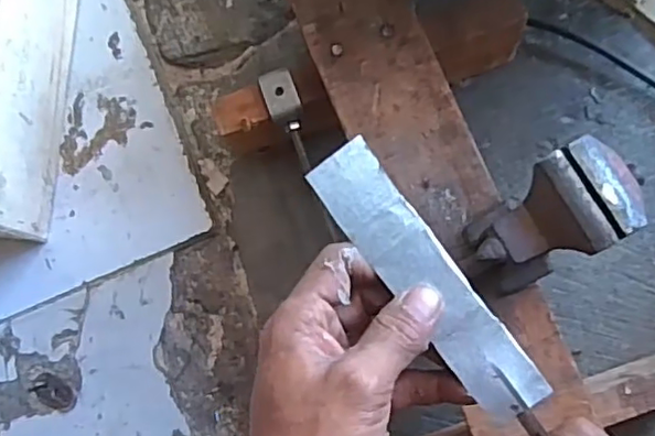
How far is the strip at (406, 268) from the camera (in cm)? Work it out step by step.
Edge pixels: (329, 156), (524, 412)
True size ≈ 15.2 cm
Apparent size = √((524 − 329)² + (412 − 156)²) = 322 px
Focal length ≈ 660 px
Depth = focal length × true size / apparent size = 660 × 15.2 / 322 = 31.2 cm
